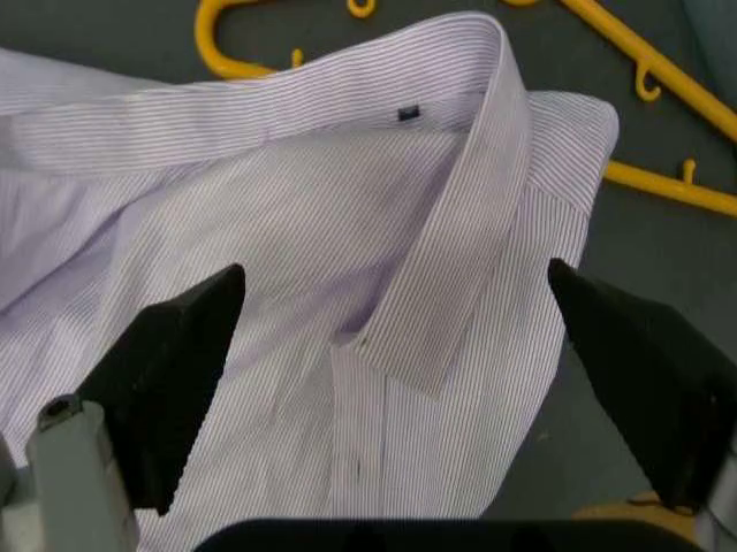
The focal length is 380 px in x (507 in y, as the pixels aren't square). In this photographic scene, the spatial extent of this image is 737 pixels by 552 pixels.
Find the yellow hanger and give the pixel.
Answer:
(659,67)

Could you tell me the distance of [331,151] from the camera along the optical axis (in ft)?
0.664

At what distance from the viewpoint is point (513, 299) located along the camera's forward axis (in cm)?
20.4

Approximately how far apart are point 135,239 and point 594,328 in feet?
0.712

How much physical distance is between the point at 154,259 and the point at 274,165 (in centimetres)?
7.7

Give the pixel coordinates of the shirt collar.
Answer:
(461, 230)

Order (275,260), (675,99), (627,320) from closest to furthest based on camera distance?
(627,320) → (275,260) → (675,99)

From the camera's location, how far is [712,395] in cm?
7.1

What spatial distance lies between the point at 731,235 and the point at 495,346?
0.739 ft

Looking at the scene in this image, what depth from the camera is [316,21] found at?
250 mm

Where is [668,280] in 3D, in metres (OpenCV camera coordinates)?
(0.227, 0.001, 0.277)

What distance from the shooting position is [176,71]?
248mm

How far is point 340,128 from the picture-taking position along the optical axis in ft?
0.753

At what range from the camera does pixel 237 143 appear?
0.744 ft

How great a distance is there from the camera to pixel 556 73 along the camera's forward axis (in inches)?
10.61

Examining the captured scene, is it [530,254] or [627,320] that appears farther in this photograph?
[530,254]

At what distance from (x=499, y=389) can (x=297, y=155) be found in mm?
146

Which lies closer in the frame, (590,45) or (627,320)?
(627,320)

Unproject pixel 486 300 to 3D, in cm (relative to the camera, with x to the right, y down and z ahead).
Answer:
(6.7, 0.9, 20.6)
